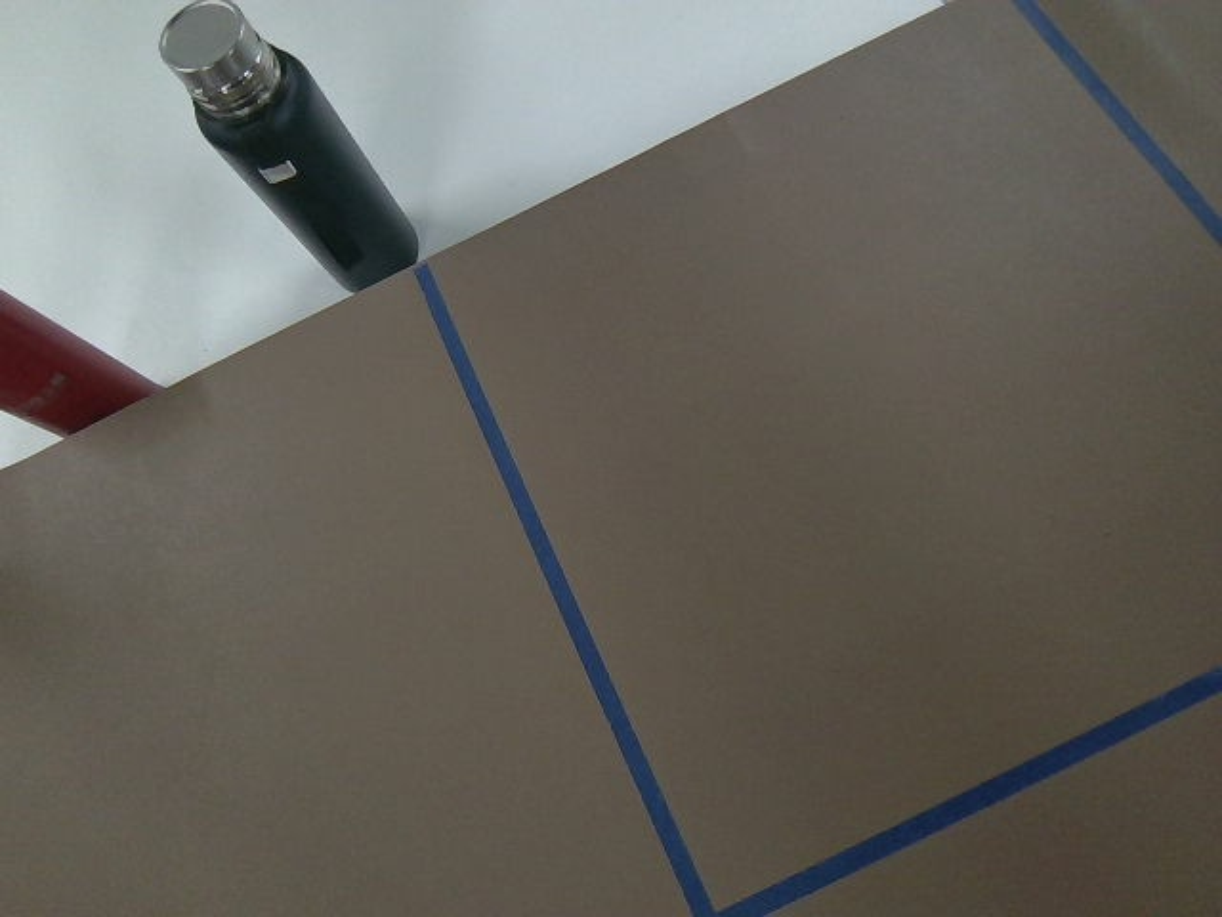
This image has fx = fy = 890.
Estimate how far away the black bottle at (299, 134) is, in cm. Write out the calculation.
Real span ≈ 6.4 cm
Edge pixels: (247, 181), (330, 107)
Apparent span = √((330 - 247)² + (181 - 107)²) = 111 px
Depth = focal length × real span / apparent span = 890 × 6.4 / 111 = 51.3 cm
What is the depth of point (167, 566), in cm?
51.4
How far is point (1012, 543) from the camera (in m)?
0.444
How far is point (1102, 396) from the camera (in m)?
0.458
